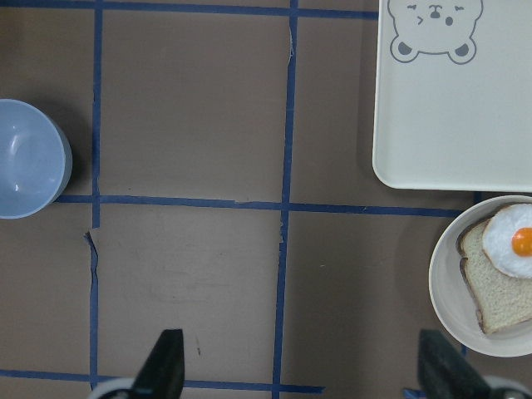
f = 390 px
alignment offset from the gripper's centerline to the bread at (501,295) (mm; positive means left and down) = (-272, 94)
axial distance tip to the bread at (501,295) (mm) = 306
